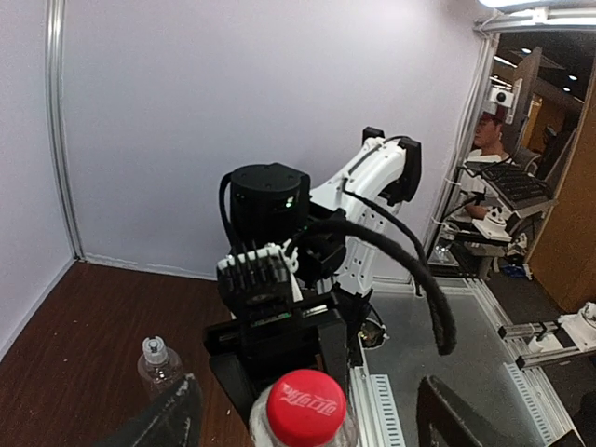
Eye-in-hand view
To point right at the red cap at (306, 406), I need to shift 1 millimeter to the left and 12 millimeters down.
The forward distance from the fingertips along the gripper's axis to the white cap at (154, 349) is 206 millimeters.
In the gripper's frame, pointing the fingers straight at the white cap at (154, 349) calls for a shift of 208 millimeters to the left and 208 millimeters down.
